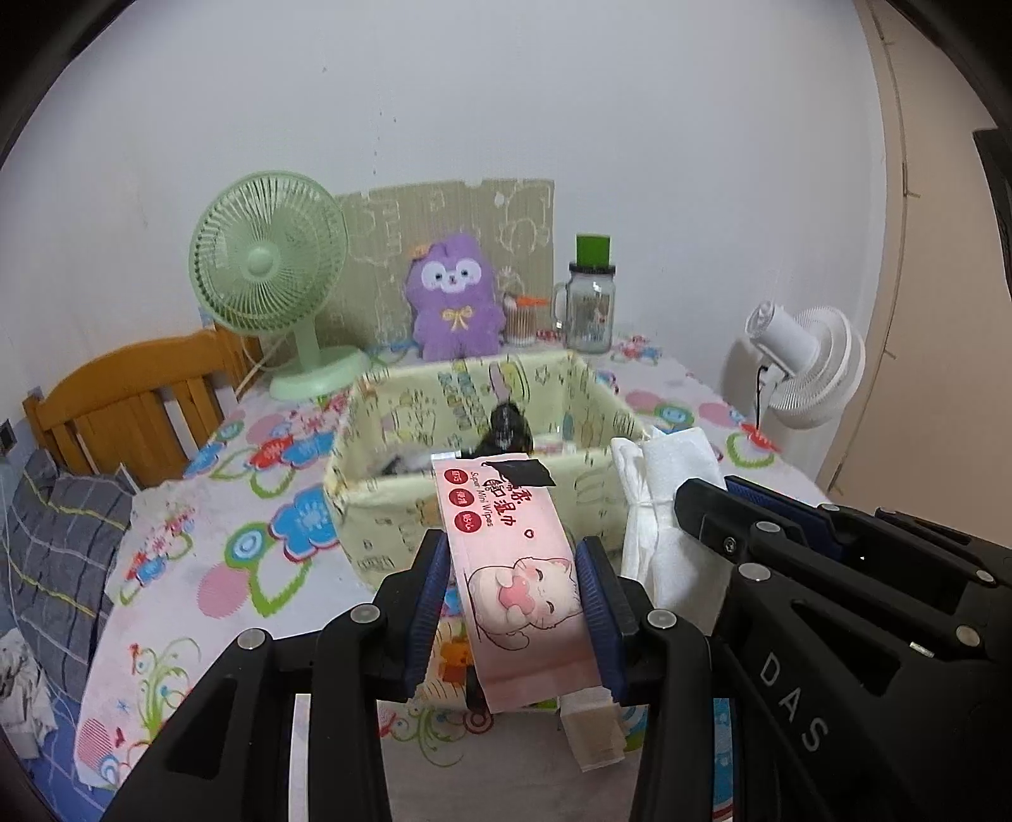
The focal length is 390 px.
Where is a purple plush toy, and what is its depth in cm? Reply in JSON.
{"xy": [456, 298], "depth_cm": 53.6}
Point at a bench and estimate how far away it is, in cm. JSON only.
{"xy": [190, 570], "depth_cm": 24.4}
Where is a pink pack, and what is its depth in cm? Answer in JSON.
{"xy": [516, 570], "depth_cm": 11.1}
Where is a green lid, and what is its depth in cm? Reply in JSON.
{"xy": [594, 251], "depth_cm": 51.4}
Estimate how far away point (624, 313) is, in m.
0.716
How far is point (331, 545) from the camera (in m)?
0.283
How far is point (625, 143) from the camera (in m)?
0.526
